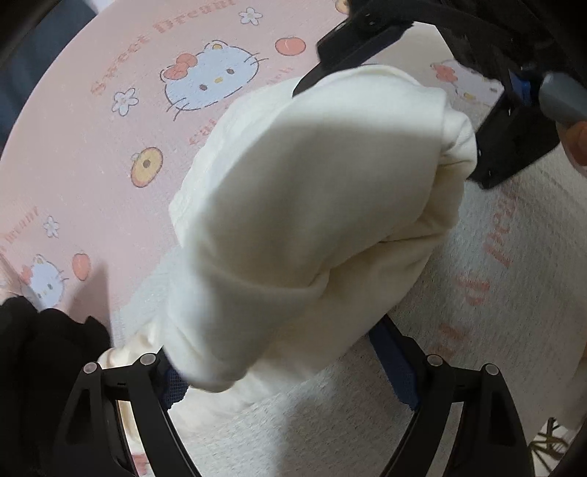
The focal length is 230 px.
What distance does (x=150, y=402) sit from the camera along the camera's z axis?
0.165ft

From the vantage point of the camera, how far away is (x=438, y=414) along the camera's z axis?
45 millimetres

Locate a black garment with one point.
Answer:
(32, 351)

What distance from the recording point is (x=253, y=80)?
0.988 feet

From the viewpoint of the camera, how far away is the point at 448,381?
5.9cm

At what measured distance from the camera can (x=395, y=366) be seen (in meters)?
0.086

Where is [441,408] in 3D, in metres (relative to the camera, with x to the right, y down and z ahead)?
(0.049, 0.053, 0.047)

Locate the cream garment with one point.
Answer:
(312,220)

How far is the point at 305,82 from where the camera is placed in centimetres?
10.1

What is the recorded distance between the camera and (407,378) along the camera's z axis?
72 millimetres

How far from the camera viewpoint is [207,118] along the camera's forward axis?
11.58 inches
